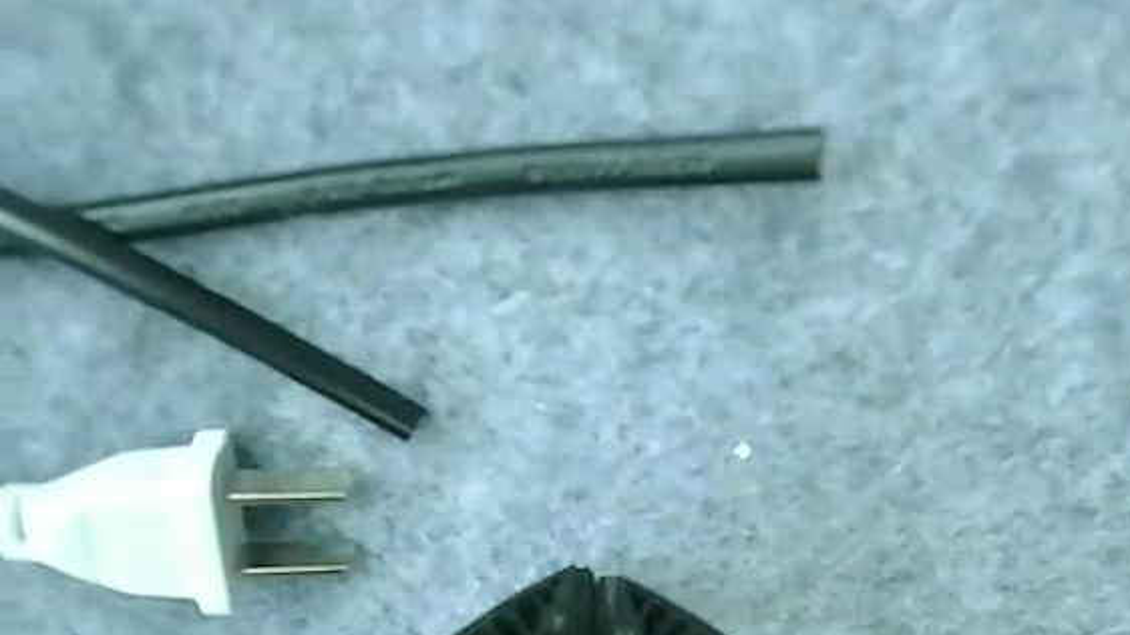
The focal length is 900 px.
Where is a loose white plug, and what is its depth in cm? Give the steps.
Location: (141, 523)
Opposite edges: (174, 447), (174, 599)
Span in pixels = 599 - 447 = 152 px
Physical span ~ 2.0 cm
Depth = focal length * physical span / span in pixels = 900 * 2.0 / 152 = 11.8 cm
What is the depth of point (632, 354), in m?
0.113
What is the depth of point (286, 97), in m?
0.100
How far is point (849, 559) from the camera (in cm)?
12.9
